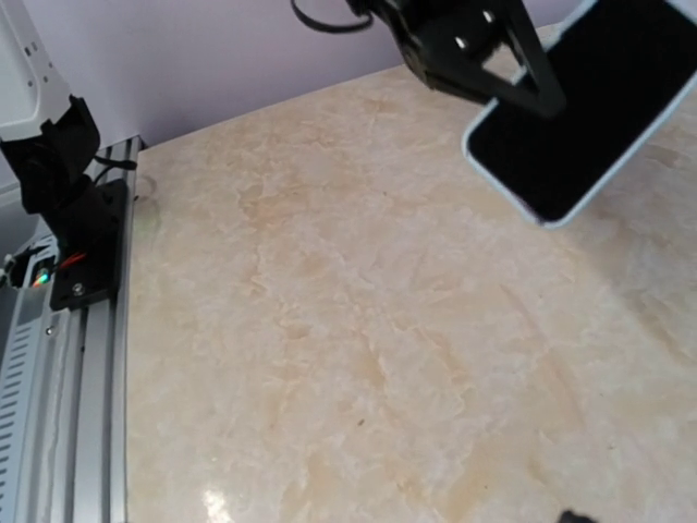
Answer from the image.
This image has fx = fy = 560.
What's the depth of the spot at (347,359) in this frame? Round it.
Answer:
approx. 0.39 m
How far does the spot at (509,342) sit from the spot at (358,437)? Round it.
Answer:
approx. 0.12 m
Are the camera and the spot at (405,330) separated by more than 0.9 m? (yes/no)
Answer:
no
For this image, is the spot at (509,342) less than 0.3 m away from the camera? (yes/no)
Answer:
no
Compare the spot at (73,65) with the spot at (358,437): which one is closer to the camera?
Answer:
the spot at (358,437)
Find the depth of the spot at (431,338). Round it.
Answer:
approx. 0.38 m
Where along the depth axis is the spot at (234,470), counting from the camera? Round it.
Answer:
approx. 0.34 m
